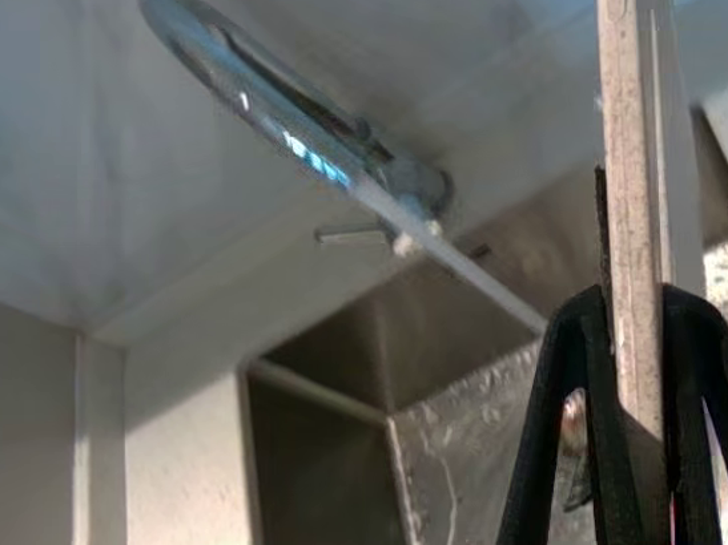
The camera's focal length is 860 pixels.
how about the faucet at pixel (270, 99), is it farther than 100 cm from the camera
No
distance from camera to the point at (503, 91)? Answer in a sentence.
It's 79.8 cm away.
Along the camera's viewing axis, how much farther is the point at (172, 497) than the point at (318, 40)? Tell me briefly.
18.3 cm.
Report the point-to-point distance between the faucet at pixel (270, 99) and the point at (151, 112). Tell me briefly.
About 22.5 cm, straight-line.
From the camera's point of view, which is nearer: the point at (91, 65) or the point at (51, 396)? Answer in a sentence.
The point at (91, 65) is closer.
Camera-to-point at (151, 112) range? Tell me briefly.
79.0 cm or so.
